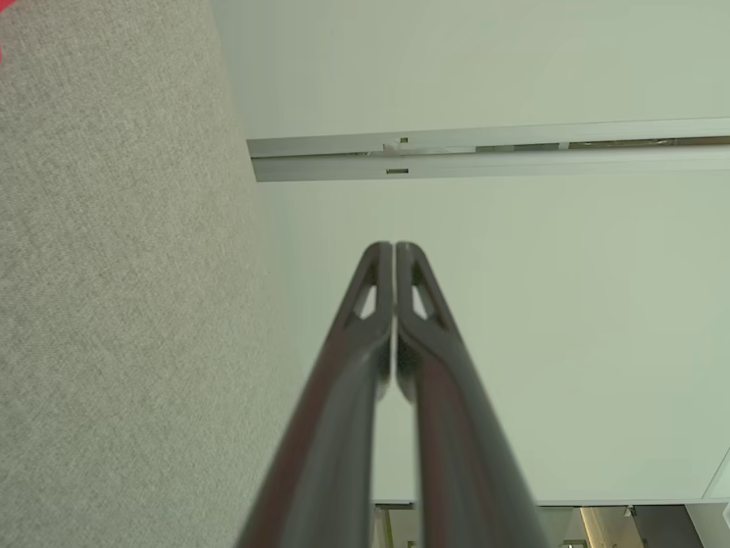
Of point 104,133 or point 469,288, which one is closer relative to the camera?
point 104,133

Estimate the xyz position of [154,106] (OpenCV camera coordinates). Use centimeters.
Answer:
(-11.5, -9.2, 25.6)

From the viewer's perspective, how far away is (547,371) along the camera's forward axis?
38.86 inches

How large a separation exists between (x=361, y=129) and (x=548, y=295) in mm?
458

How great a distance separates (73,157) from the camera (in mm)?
199

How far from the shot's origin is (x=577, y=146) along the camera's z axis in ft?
2.310

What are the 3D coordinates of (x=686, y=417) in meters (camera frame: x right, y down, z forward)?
(0.705, 0.314, 1.042)

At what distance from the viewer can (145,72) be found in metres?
0.247

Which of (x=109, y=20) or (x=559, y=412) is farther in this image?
(x=559, y=412)

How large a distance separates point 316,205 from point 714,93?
2.006 ft

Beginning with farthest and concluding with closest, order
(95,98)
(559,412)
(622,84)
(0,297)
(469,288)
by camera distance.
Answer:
1. (559,412)
2. (469,288)
3. (622,84)
4. (95,98)
5. (0,297)

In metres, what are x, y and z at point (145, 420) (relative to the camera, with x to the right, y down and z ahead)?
(-0.113, 0.075, 0.256)

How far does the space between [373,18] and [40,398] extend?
0.592 meters

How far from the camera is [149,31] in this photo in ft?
0.822

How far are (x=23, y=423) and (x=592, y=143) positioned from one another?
743 mm

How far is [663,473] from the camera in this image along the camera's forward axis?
117.4 cm

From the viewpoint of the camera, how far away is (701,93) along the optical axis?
627 millimetres

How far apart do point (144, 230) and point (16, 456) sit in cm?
11.4

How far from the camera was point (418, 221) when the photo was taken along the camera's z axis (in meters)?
0.799

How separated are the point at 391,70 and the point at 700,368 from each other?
0.853 metres

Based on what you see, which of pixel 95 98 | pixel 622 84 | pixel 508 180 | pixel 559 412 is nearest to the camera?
pixel 95 98

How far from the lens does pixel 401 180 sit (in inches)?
29.78
